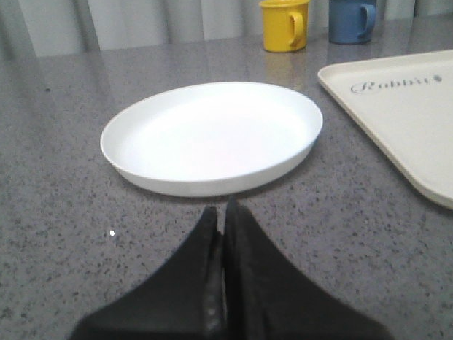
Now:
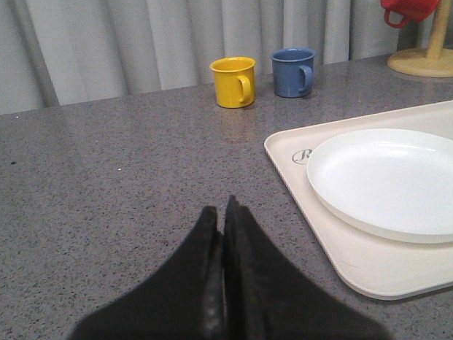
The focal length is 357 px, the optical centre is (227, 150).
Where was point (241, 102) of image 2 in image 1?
[290, 44]
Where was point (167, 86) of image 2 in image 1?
[210, 36]
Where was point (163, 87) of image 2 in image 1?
[206, 37]
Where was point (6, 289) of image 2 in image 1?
[23, 186]
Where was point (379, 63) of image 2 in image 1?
[450, 18]
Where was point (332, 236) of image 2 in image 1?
[404, 153]
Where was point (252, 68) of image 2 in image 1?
[306, 6]
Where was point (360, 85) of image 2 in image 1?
[429, 34]
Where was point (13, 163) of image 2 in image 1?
[48, 90]
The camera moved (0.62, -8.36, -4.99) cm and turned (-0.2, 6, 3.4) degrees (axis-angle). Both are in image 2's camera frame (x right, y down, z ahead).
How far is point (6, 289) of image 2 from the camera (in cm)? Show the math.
Match in image 1: (23, 186)
Lens distortion: small
Without the rotation = (23, 186) rotated by (0.2, -6, -3.4) degrees = (-27, 201)
Disparity in y = 201 - 289 = -88 px
Pixels from centre = 201 - 150 = 51 px
Depth = (focal length × move down - pixels from centre × move ahead) / disparity = (357 × (-8.36) - 51 × (-4.99)) / (-88) = (-2984.52 - (-254.49)) / (-88) = -2730.03 / (-88) = 31.0 cm
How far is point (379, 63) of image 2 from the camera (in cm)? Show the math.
Match in image 1: (450, 18)
Lens distortion: small
Without the rotation = (450, 18) rotated by (0.2, -6, -3.4) degrees = (394, 13)
Disparity in y = 13 - 63 = -50 px
Pixels from centre = 13 - 150 = -137 px
Depth = (focal length × move down - pixels from centre × move ahead) / disparity = (357 × (-8.36) - (-137) × (-4.99)) / (-50) = (-2984.52 - 683.63) / (-50) = -3668.15 / (-50) = 73.4 cm
